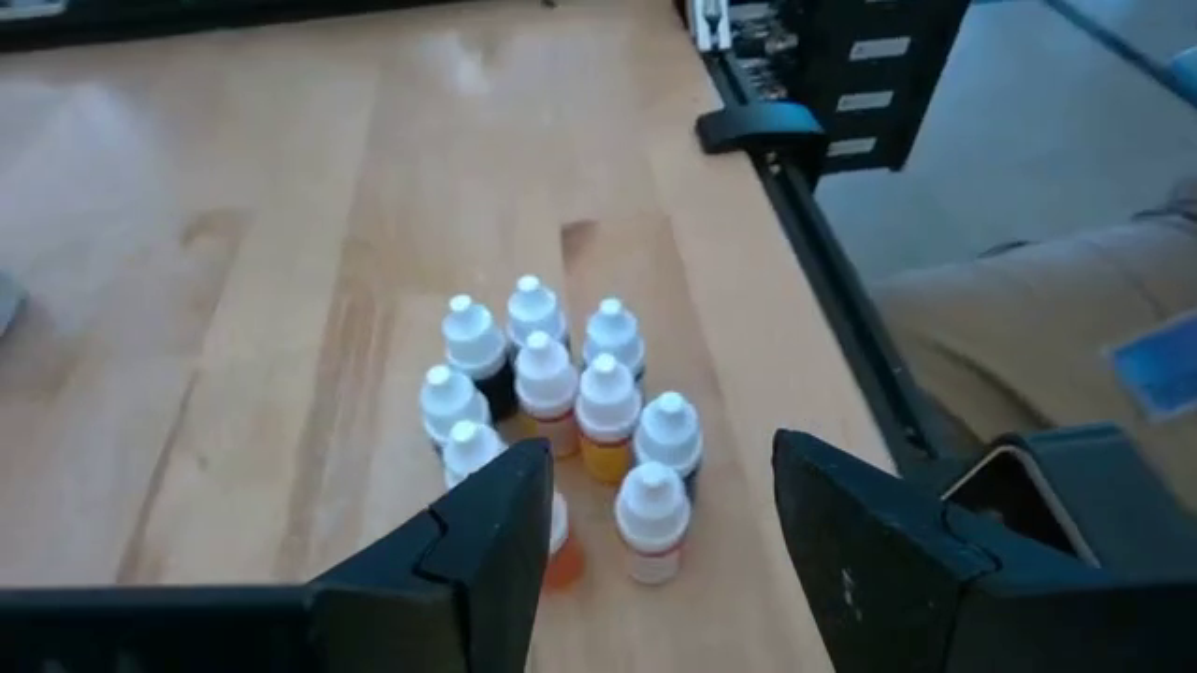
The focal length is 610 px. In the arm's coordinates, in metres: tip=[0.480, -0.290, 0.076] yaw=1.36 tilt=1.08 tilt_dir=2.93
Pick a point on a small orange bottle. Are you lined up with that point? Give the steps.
Small orange bottle: pixel (567, 559)
Going straight down, the gripper lands at: (650, 540)
Offset right in the image: about -0.020 m
Offset up in the image: about 0.004 m
Image right, in the arm's axes = (cos(yaw), sin(yaw)) = (cos(1.36), sin(1.36)) = (0.209, 0.978)
Image up, in the arm's axes = (-sin(yaw), cos(yaw)) = (-0.978, 0.209)
Move = offset right * image right + offset up * image up = -0.020 * (0.209, 0.978) + 0.004 * (-0.978, 0.209) = (-0.008, -0.019) m
Target = tip + move = (0.480, -0.290) + (-0.008, -0.019) = (0.472, -0.309) m
Distance to move = sqrt((-0.008)^2 + (-0.019)^2) = 0.021 m
Lined up (within 0.02 m)? 0.021 >= 0.02, so no
